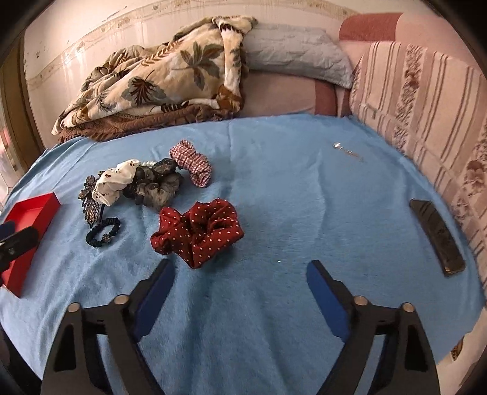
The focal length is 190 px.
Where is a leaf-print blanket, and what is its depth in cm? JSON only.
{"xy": [161, 76], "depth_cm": 39.2}
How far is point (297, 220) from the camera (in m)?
0.22
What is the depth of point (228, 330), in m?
0.14
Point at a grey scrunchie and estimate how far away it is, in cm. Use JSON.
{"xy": [158, 185], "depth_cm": 24.5}
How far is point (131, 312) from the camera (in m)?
0.06
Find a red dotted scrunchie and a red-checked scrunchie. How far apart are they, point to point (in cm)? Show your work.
Red dotted scrunchie: at (198, 230), depth ≈ 18.9 cm
Red-checked scrunchie: at (192, 162), depth ≈ 26.1 cm
Gap in the image plane ≈ 9.5 cm
Depth gap = 26.1 - 18.9 = 7.2 cm
Total distance = √(gap in the image plane² + depth gap²) = √(9.5² + 7.2²) = 11.9 cm
